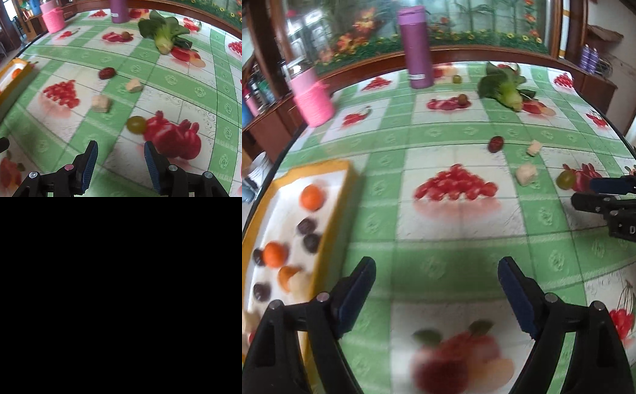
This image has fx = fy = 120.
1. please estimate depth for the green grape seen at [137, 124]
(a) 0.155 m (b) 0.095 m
(a)
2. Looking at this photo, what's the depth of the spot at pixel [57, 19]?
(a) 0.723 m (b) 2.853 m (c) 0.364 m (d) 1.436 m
(c)
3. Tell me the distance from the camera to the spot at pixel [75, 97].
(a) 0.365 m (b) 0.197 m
(b)
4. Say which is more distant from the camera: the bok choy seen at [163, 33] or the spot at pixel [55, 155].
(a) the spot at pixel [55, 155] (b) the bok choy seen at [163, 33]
(b)
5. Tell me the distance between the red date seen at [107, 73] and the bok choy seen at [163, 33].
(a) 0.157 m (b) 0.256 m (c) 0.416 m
(a)
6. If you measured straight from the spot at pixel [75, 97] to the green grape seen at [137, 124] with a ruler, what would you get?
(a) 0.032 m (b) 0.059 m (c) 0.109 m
(c)
